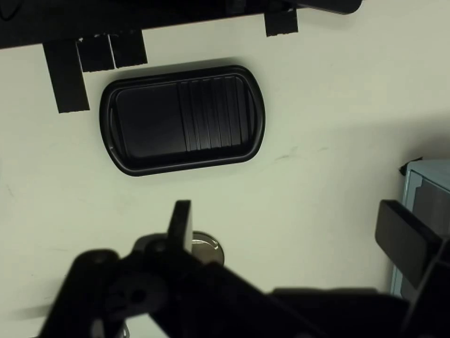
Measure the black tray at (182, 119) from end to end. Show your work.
Actual size ≈ 25.7 cm
Opposite edges: (101, 131), (264, 110)
Size in the image = √((264 - 101)² + (131 - 110)²) = 164 px
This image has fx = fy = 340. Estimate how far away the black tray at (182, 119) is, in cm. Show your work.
Depth = focal length × actual size / size in the image = 340 × 25.7 / 164 = 53.3 cm
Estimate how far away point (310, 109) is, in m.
0.568
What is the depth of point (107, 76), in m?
0.534
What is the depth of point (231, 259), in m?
0.650
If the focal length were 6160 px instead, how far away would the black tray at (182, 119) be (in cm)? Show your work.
Depth = focal length × actual size / size in the image = 6160 × 25.7 / 164 = 965.3 cm
